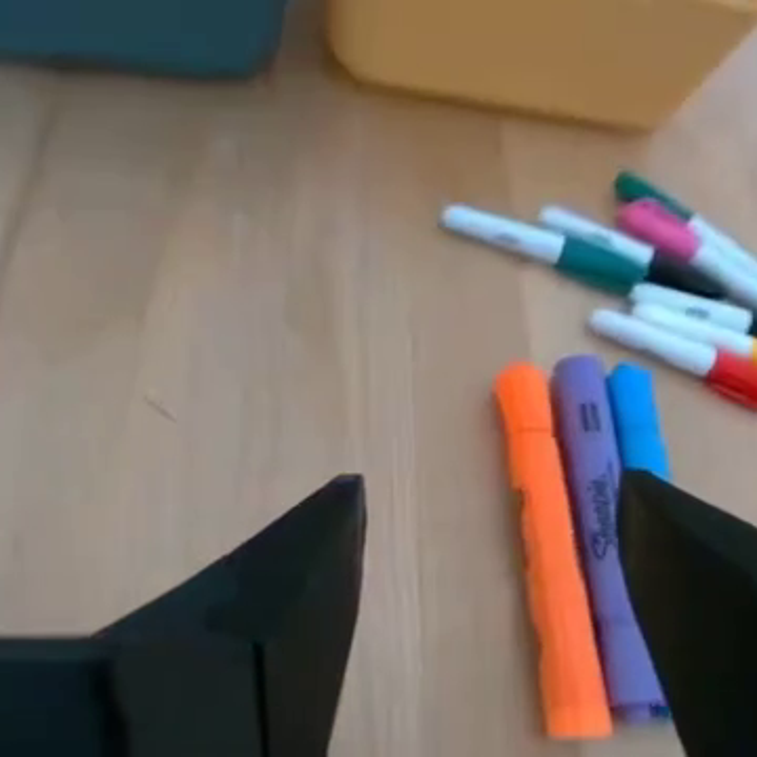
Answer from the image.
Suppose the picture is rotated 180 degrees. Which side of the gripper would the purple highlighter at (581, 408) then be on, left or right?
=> left
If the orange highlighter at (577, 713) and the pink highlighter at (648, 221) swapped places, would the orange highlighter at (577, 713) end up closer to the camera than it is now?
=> no
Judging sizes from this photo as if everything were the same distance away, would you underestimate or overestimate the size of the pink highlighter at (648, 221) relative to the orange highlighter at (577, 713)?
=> underestimate
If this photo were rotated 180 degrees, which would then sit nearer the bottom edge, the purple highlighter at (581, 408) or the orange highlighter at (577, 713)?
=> the purple highlighter
